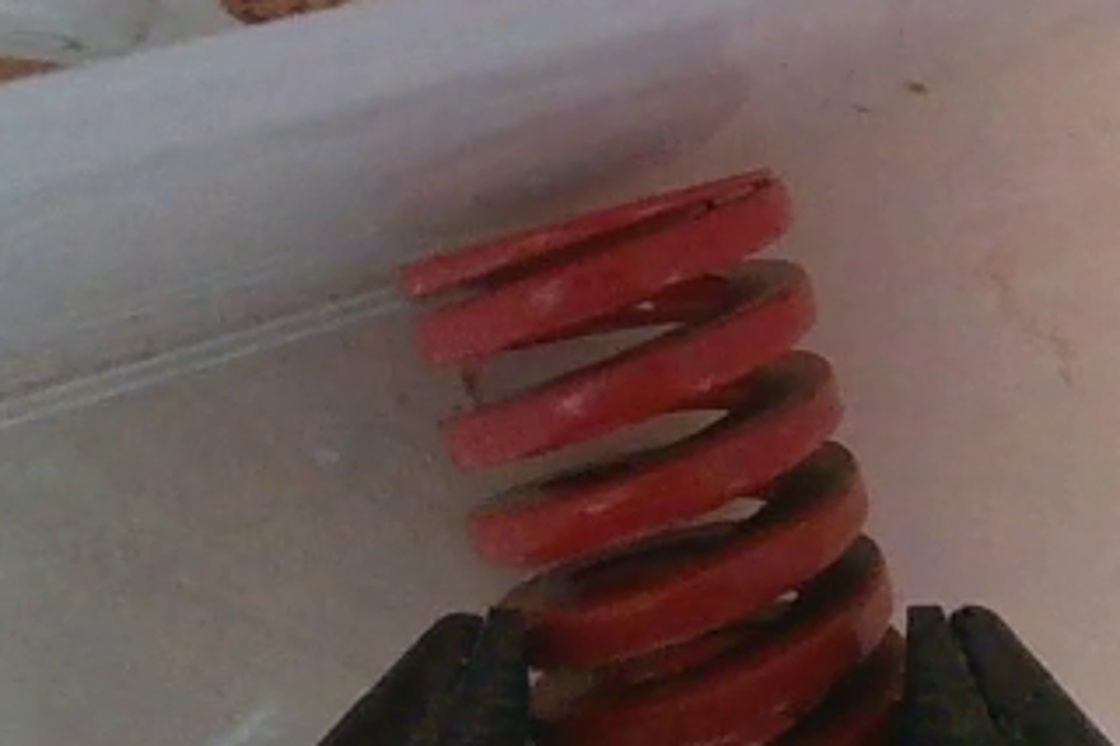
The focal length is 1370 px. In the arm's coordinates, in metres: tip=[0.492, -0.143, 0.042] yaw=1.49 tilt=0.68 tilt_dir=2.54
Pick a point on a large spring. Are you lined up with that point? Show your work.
Large spring: at (712, 646)
Where the gripper would land if lowered vertically: (709, 678)
Error right in the image: about -0.002 m
Error up in the image: about 0.004 m
Image right, in the arm's axes = (cos(yaw), sin(yaw)) = (cos(1.49), sin(1.49)) = (0.081, 0.997)
Image up, in the arm's axes = (-sin(yaw), cos(yaw)) = (-0.997, 0.081)
Move = error right * image right + error up * image up = -0.002 * (0.081, 0.997) + 0.004 * (-0.997, 0.081) = (-0.004, -0.002) m
New position = tip + move = (0.492, -0.143) + (-0.004, -0.002) = (0.488, -0.145) m
Length of the move = sqrt((-0.004)^2 + (-0.002)^2) = 0.004 m
Lined up (within 0.02 m)? 0.004 < 0.02, so yes
